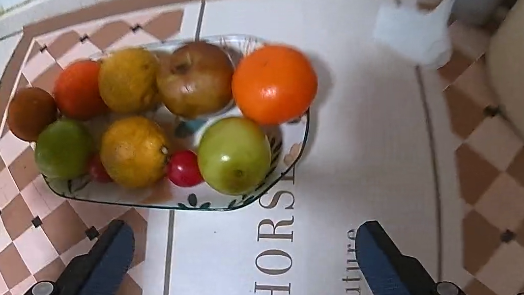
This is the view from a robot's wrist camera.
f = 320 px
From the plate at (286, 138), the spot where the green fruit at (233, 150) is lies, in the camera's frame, 1.6 in left, 0.3 in down and 1.6 in back.
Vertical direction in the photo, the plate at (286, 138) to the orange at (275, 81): up.
